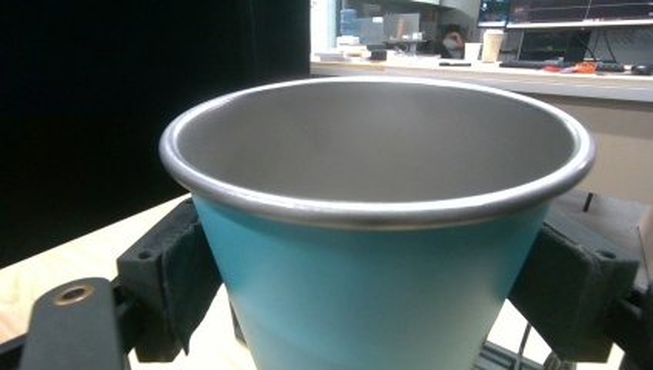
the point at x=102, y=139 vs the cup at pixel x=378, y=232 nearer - the cup at pixel x=378, y=232
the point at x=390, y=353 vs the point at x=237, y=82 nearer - the point at x=390, y=353
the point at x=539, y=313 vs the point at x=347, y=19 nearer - the point at x=539, y=313
